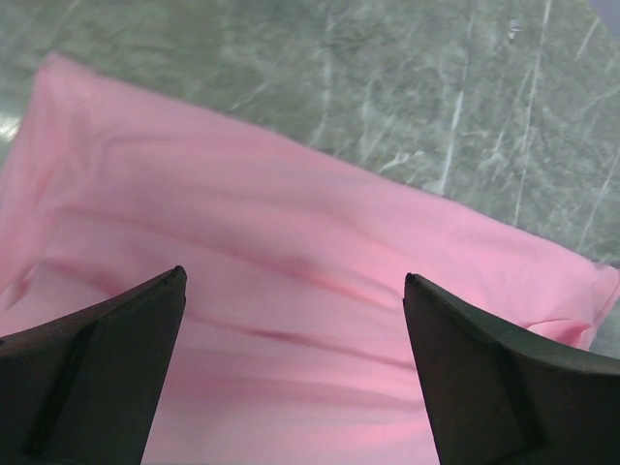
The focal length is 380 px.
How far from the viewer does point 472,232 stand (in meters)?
0.326

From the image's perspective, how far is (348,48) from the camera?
0.249 meters

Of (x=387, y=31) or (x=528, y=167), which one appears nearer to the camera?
(x=387, y=31)

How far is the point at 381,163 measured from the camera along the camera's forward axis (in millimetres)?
273

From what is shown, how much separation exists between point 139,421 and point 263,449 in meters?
0.167

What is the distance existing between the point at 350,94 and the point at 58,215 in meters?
0.186

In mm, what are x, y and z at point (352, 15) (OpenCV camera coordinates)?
(29, -145, 247)

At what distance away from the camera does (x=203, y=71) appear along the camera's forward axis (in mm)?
205

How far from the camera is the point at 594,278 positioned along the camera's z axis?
0.456 metres

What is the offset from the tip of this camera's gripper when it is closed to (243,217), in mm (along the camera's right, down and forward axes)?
(-33, -28, 77)

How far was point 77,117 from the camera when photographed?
17.9 centimetres

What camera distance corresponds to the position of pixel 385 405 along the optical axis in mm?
299

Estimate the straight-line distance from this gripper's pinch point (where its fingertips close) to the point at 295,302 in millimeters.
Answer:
105

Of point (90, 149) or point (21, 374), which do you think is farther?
point (90, 149)

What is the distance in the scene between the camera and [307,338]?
0.258 metres

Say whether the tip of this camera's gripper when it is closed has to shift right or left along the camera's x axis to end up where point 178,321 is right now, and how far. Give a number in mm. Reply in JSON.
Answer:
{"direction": "left", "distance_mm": 44}

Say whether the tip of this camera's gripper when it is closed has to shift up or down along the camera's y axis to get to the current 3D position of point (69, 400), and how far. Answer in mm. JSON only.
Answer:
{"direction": "down", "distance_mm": 17}

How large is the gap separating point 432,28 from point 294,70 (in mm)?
127

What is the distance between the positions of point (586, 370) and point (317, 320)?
8.38 inches

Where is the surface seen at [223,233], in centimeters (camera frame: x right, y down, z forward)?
(-5.0, -0.1, 22.1)

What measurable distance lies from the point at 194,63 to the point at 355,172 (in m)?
0.122

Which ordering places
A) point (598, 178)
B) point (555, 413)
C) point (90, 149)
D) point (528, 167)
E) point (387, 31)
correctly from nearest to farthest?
point (555, 413), point (90, 149), point (387, 31), point (528, 167), point (598, 178)

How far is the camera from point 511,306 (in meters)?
0.377

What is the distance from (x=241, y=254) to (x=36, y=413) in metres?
0.161

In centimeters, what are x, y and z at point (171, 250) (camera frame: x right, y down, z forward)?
(-7.5, 0.8, 20.7)

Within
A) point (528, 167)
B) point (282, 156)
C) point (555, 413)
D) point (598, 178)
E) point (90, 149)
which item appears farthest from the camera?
point (598, 178)
